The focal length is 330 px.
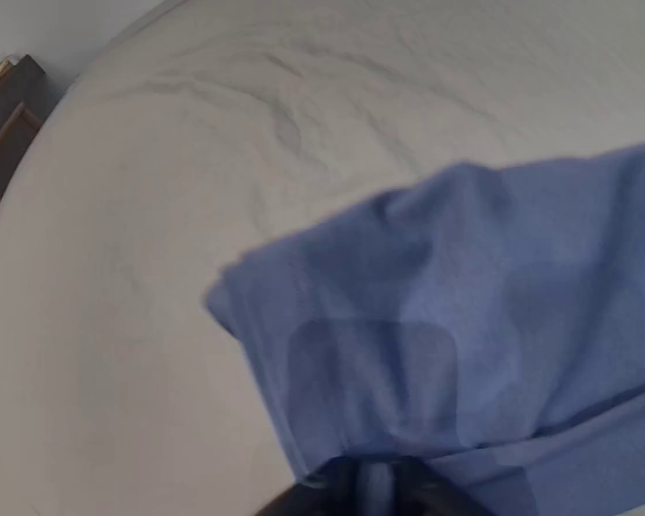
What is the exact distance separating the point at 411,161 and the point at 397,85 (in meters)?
0.071

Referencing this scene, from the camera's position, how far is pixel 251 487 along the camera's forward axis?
11.5 cm

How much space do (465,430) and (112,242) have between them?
0.258 m

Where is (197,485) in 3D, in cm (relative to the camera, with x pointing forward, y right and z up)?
(12.3, -6.3, -10.2)

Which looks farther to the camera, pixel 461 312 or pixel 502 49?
pixel 502 49

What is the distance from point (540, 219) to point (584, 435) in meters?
0.085

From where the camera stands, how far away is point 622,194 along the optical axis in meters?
0.105

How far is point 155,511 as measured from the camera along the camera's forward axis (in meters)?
0.124

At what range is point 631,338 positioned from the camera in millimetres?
82

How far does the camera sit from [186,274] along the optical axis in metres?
0.177

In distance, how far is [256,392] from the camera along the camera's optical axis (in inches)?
5.23

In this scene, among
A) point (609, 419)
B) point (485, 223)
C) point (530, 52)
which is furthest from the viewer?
point (530, 52)

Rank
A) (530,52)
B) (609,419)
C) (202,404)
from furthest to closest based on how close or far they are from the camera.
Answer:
(530,52) > (202,404) > (609,419)

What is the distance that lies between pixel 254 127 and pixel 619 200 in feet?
0.707

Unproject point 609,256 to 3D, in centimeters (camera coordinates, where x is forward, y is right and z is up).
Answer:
(9.8, 11.3, 0.6)

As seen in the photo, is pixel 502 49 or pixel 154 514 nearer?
pixel 154 514

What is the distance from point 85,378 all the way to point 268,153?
18.9cm

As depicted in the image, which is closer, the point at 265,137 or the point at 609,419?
the point at 609,419

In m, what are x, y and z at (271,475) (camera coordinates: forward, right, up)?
(0.115, -0.024, -0.087)

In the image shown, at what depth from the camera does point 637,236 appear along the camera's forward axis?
9.6cm

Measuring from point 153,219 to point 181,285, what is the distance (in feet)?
0.228

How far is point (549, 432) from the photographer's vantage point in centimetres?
8.2

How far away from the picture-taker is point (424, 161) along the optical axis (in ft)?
0.509
